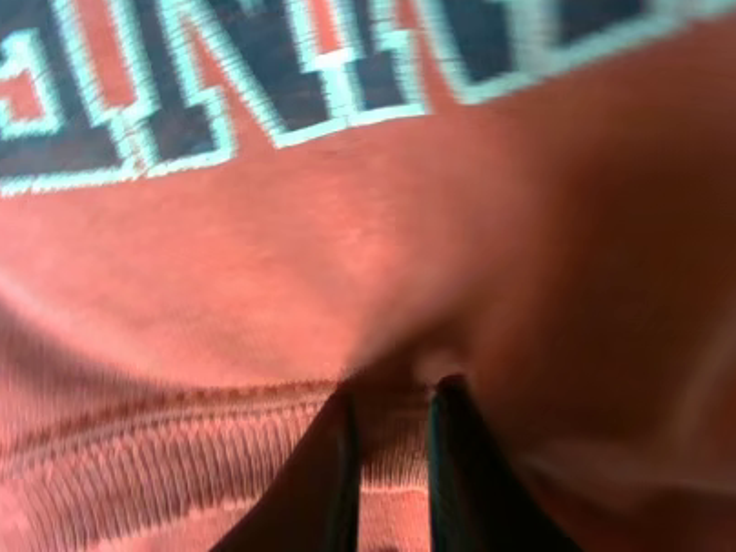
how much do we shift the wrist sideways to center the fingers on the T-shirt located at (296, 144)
left 0.6 in
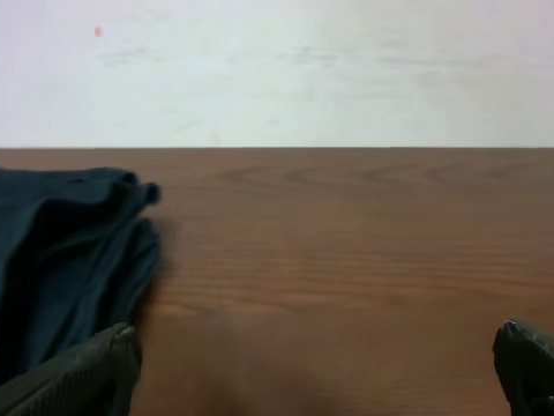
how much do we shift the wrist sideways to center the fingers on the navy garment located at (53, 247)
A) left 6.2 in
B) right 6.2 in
A
